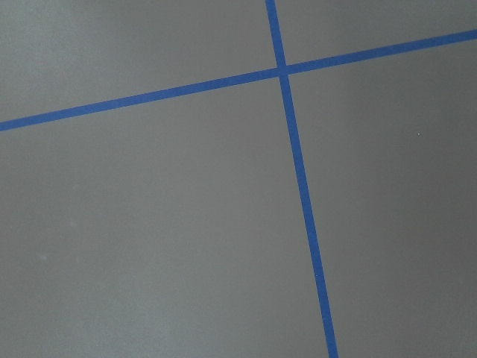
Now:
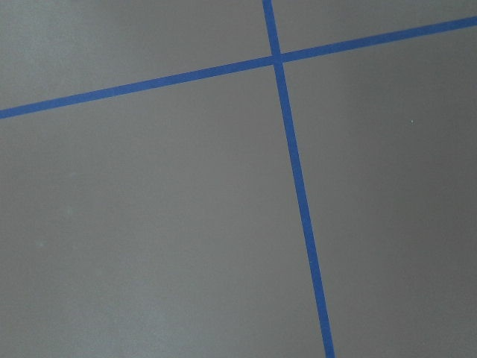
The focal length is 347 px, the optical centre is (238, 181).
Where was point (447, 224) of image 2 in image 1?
[453, 237]
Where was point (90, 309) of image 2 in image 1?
[94, 322]
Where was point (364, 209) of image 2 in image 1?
[370, 221]
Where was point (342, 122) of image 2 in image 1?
[348, 134]
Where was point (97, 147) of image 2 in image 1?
[101, 159]
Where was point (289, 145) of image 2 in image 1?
[295, 157]
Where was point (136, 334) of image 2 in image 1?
[140, 347]
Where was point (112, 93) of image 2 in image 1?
[116, 105]
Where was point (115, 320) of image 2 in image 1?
[119, 333]
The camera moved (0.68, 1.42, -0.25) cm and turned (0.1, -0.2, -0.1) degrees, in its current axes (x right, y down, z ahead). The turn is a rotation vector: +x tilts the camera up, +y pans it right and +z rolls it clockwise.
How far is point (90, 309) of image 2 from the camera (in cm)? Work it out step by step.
Match in image 1: (94, 322)
Lens distortion: small
Corrected for the turn = (94, 322) rotated by (-0.1, 0.2, 0.1) degrees = (95, 322)
Parallax in y = 322 - 309 = 13 px
Pixels from centre = 322 - 181 = 141 px
Depth = (focal length · move down - pixels from centre · move ahead) / parallax = (347 · 1.42 - 141 · (-0.25)) / 13 = (492.74 - (-35.25)) / 13 = 527.99 / 13 = 40.6 cm
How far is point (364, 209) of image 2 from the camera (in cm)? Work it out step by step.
Match in image 1: (370, 221)
Lens distortion: small
Corrected for the turn = (370, 221) rotated by (-0.1, 0.2, 0.1) degrees = (371, 222)
Parallax in y = 222 - 209 = 13 px
Pixels from centre = 222 - 181 = 41 px
Depth = (focal length · move down - pixels from centre · move ahead) / parallax = (347 · 1.42 - 41 · (-0.25)) / 13 = (492.74 - (-10.25)) / 13 = 502.99 / 13 = 38.7 cm
